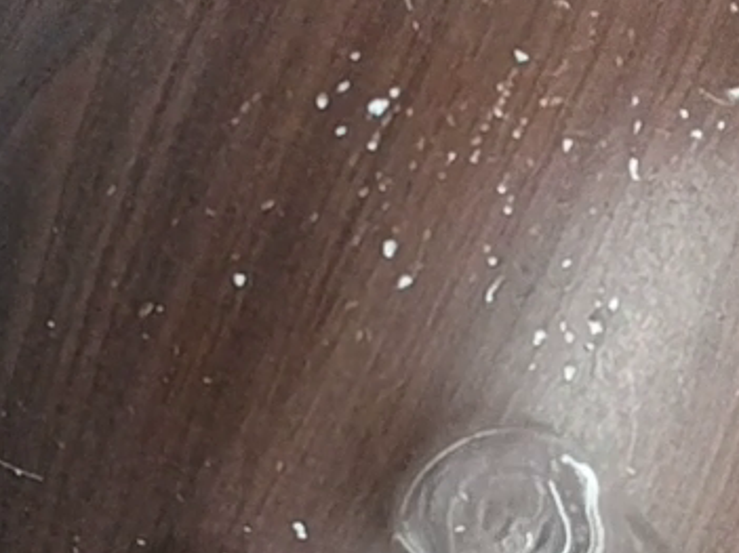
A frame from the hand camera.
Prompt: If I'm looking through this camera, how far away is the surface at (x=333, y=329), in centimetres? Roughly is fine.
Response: 19 cm

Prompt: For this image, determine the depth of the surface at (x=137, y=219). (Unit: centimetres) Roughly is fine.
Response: 19 cm

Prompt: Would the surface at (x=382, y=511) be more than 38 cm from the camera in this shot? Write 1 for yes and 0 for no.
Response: 0

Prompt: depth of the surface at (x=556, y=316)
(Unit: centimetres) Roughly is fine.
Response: 19 cm

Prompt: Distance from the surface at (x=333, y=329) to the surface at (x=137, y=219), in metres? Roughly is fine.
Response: 0.06 m

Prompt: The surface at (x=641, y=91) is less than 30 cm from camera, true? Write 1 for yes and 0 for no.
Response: 1

